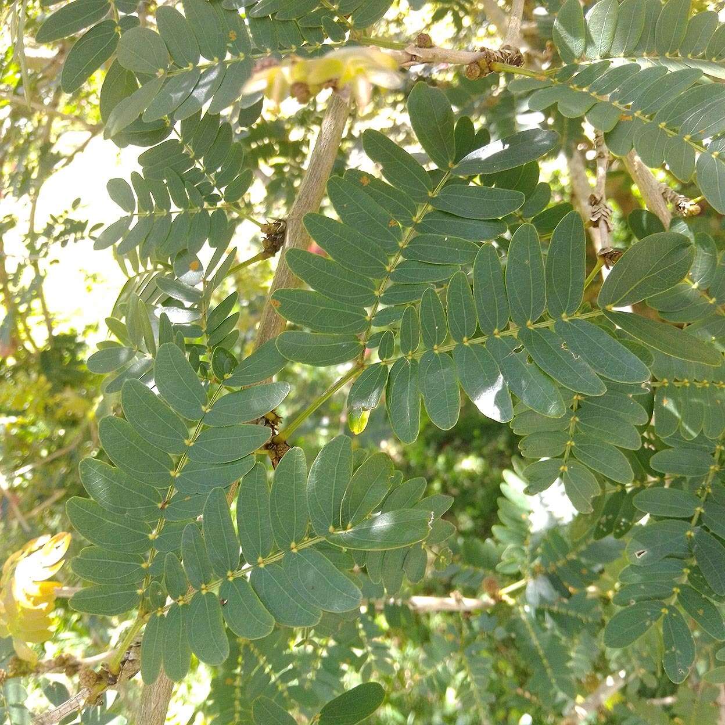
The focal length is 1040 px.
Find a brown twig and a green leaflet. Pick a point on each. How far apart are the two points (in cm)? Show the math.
Brown twig: pixel (306, 205), depth ≈ 34.1 cm
Green leaflet: pixel (665, 338), depth ≈ 27.5 cm
Offset in the image plane ≈ 10.9 cm
Depth offset = 34.1 - 27.5 = 6.6 cm
Straight-line distance = √(offset in the image plane² + depth offset²) = √(10.9² + 6.6²) = 12.7 cm
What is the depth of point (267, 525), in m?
0.278
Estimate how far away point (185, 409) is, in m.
0.286
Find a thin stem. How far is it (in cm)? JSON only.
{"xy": [318, 403], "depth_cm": 29.7}
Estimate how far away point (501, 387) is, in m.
0.277
